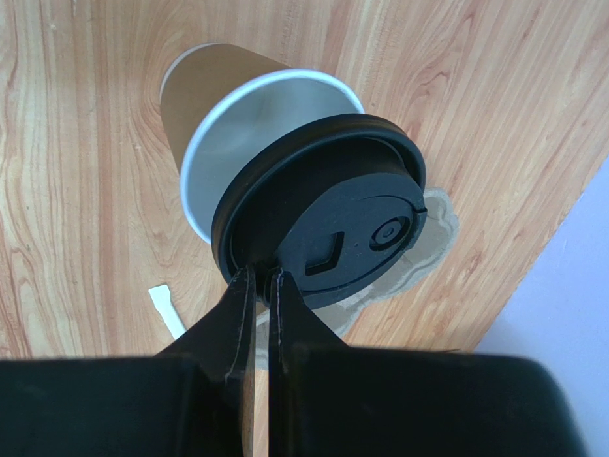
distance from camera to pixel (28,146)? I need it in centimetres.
Approximately 20.4 cm.
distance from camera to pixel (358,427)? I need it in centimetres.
Approximately 3.1 cm.
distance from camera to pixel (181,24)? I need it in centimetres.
Approximately 20.9 cm.
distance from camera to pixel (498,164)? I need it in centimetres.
Approximately 43.6 cm.
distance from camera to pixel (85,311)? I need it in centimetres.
Approximately 28.5 cm.
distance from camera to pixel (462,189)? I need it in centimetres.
Approximately 43.0 cm.
